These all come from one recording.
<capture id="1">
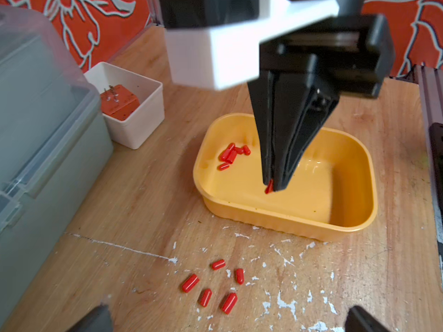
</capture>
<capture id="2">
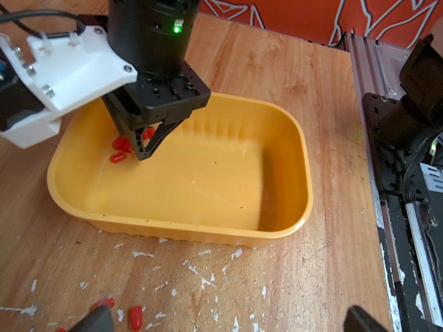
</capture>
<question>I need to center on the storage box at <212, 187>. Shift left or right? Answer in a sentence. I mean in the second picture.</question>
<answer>Relative to the end effector, the storage box at <212, 187> falls on the left.</answer>
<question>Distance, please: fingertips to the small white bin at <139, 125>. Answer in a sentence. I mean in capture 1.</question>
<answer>The distance separating the small white bin at <139, 125> from the fingertips is 367 mm.</answer>
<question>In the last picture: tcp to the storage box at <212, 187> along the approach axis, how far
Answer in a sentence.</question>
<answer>Counting only the direction the gripper points, the storage box at <212, 187> is ahead of the jaw tips by 198 mm.</answer>
